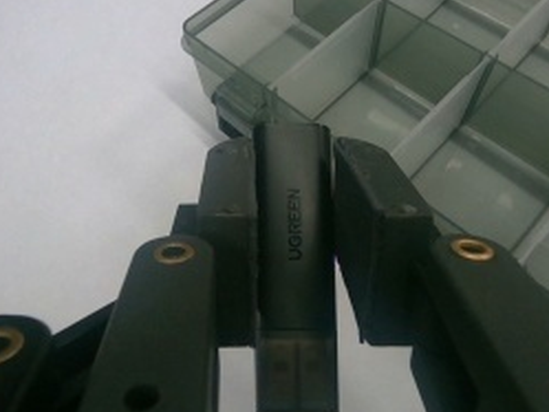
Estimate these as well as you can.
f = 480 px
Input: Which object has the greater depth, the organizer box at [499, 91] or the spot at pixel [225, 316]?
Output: The organizer box at [499, 91].
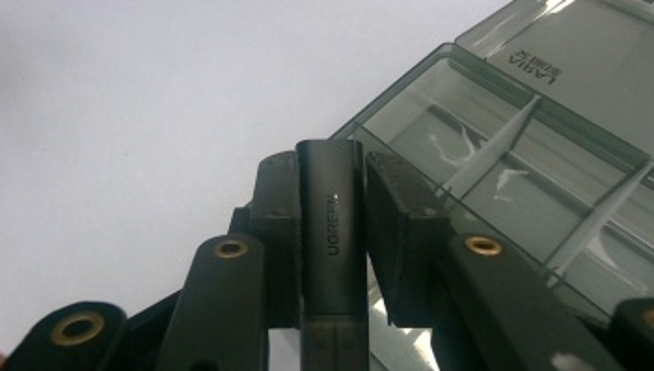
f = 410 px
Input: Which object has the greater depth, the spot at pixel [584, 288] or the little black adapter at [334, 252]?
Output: The spot at pixel [584, 288].
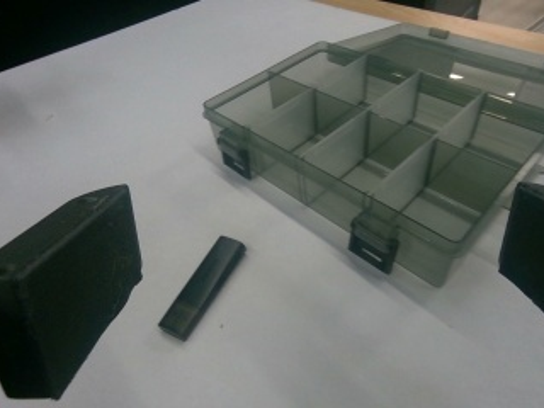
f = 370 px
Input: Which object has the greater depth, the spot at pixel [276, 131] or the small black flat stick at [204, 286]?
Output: The spot at pixel [276, 131].
